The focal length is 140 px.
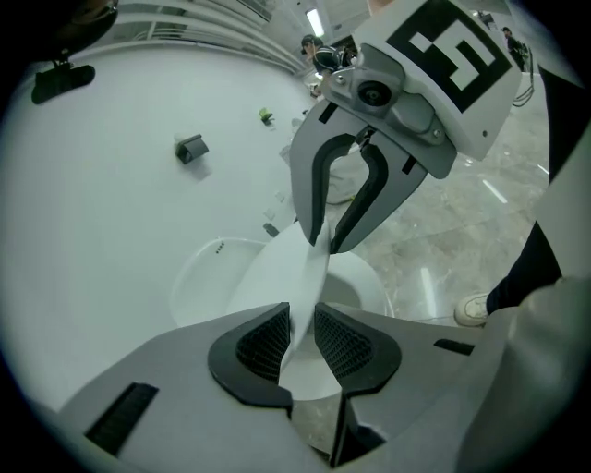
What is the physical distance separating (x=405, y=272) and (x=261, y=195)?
1.16 meters

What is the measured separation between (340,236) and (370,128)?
0.08 metres

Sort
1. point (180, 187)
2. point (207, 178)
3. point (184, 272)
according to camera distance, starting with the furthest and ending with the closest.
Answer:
1. point (207, 178)
2. point (180, 187)
3. point (184, 272)

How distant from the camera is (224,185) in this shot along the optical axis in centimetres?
90.1

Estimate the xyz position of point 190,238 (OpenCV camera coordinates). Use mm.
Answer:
(-606, 21, 665)

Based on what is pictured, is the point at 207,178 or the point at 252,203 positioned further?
the point at 252,203

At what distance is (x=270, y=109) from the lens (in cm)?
155.6

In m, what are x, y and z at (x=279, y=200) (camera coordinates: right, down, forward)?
(-0.195, -0.344, 1.336)

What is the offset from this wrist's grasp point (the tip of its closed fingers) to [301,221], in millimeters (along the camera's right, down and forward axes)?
(-6, -65, 8)

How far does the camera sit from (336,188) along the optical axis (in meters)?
1.30

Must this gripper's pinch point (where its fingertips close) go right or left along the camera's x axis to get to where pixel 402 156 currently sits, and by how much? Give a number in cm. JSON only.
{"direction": "right", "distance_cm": 6.0}

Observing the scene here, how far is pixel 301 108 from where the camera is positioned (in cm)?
255.1

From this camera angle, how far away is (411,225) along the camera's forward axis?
700 millimetres

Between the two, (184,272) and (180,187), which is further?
(180,187)

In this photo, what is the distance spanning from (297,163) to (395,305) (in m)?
0.69

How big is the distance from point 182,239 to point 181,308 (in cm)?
44.3

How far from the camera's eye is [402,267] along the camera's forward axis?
1.955ft

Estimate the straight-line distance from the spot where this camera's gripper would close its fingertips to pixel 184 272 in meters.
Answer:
0.50

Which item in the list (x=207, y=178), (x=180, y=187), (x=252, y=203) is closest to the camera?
(x=180, y=187)

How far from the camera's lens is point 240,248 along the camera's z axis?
0.53 metres

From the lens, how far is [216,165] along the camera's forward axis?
86.4 centimetres

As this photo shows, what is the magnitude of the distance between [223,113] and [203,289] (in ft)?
4.83

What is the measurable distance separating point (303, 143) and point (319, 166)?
0.02 metres

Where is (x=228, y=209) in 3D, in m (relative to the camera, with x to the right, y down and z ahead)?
(-0.486, -0.178, 0.892)

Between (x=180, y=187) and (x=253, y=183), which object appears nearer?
(x=180, y=187)

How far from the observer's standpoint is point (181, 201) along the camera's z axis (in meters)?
0.65

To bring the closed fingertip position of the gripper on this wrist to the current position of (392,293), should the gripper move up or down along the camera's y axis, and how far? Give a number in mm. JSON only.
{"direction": "down", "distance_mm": 217}
